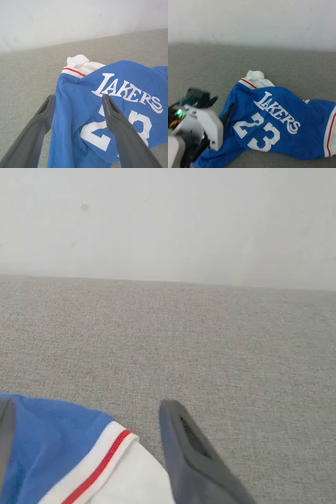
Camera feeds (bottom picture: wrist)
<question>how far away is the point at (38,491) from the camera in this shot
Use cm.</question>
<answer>about 16.3 centimetres</answer>
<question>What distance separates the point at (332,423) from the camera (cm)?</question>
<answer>about 25.3 centimetres</answer>
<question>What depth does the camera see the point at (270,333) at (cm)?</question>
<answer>about 33.5 centimetres</answer>
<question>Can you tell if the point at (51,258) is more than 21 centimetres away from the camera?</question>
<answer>yes</answer>
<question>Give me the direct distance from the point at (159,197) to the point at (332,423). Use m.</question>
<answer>about 0.321 metres</answer>
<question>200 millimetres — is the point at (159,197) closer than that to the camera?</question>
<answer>no</answer>
